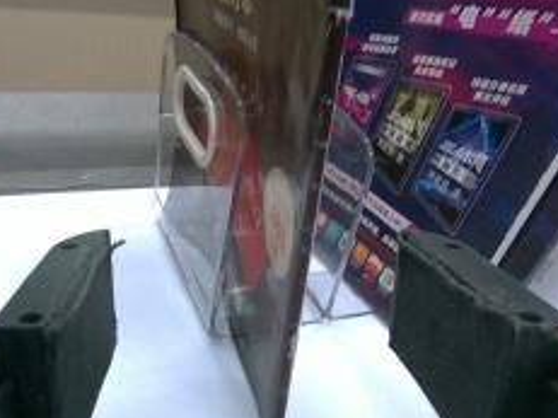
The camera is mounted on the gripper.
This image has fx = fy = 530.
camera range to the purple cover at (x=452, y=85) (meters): 0.318
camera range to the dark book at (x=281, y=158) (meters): 0.203
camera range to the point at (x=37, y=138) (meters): 1.921
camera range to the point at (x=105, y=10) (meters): 1.420
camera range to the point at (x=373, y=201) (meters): 0.365
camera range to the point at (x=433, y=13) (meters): 0.331
